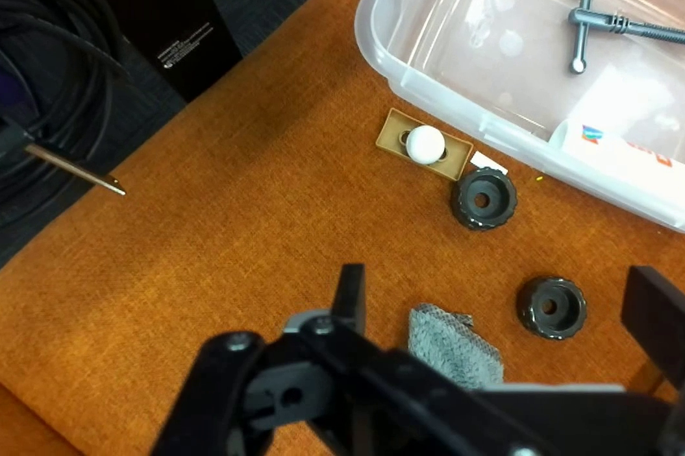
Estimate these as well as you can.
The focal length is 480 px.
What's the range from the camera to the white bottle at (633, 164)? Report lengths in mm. About 424 millimetres.
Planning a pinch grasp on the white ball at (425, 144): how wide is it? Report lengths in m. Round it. About 0.04 metres.
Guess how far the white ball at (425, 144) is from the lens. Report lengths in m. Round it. About 0.43 metres.
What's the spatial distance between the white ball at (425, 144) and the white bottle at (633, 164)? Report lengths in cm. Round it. About 19 centimetres.
